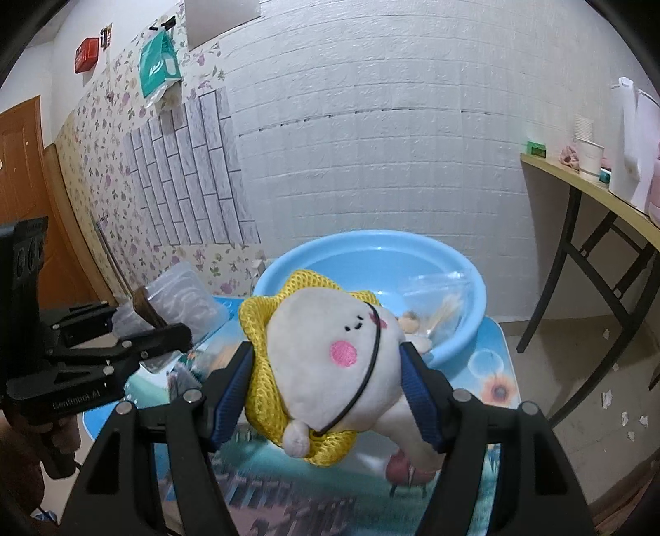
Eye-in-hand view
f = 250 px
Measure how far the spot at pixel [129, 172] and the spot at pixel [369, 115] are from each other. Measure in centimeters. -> 107.6 cm
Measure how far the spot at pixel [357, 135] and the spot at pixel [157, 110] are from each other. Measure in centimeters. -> 78.3 cm
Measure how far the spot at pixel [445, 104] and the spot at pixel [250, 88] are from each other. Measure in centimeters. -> 56.7 cm
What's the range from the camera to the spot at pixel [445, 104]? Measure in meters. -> 0.508 m
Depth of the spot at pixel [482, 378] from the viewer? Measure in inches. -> 9.2 in
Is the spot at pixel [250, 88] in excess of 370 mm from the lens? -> yes
